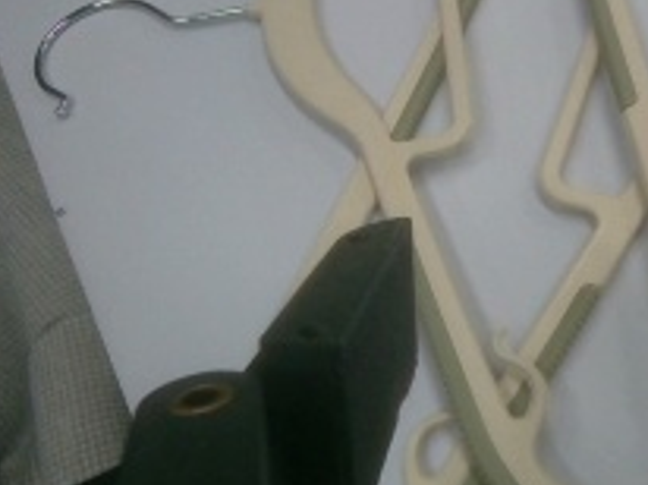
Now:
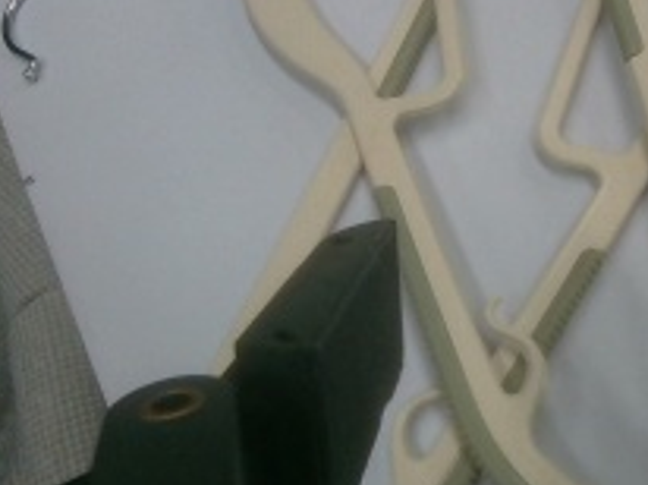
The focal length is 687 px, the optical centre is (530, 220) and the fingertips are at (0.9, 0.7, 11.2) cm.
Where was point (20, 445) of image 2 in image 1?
[37, 466]
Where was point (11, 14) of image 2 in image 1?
[42, 54]
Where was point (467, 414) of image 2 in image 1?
[475, 434]
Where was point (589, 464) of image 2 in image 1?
[588, 483]
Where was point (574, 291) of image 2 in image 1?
[573, 323]
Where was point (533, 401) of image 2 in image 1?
[536, 424]
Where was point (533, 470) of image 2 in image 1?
out of view
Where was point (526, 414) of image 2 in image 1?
[530, 436]
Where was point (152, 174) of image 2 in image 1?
[178, 207]
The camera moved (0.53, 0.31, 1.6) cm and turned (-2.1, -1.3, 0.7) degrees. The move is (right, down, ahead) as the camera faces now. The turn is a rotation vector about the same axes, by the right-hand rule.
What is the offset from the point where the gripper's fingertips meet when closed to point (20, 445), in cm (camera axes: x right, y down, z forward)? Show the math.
Match in image 1: (37, 466)
Lens distortion: small
With the camera's turn undone = (37, 466) rotated by (2.1, 1.3, -0.7) degrees = (69, 440)
Disparity in x = 69 - 20 = 49 px
Pixels from centre = 69 - 530 = -461 px
Depth = (focal length * move right - pixels from centre * move ahead) / disparity = (687 * 0.53 - (-461) * 1.6) / 49 = (364.11 - (-737.6)) / 49 = 1101.71 / 49 = 22.5 cm
Right of the camera ≈ -16.9 cm
Down from the camera ≈ 7.4 cm
Offset = (right, down, depth) - fingertips = (-16.9, 7.4, 22.5) - (0.9, 0.7, 11.2) = (-17.8, 6.7, 11.3) cm
Between the fingers? no
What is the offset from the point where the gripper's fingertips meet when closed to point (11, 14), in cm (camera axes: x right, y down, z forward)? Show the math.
Match in image 1: (42, 54)
Lens distortion: small
With the camera's turn undone = (42, 54) rotated by (2.1, 1.3, -0.7) degrees = (59, 36)
Disparity in x = 59 - 11 = 48 px
Pixels from centre = 59 - 530 = -471 px
Depth = (focal length * move right - pixels from centre * move ahead) / disparity = (687 * 0.53 - (-471) * 1.6) / 48 = (364.11 - (-753.6)) / 48 = 1117.71 / 48 = 23.3 cm
Right of the camera ≈ -17.8 cm
Down from the camera ≈ -7.1 cm
Offset = (right, down, depth) - fingertips = (-17.8, -7.1, 23.3) - (0.9, 0.7, 11.2) = (-18.7, -7.8, 12.1) cm
Between the fingers? no
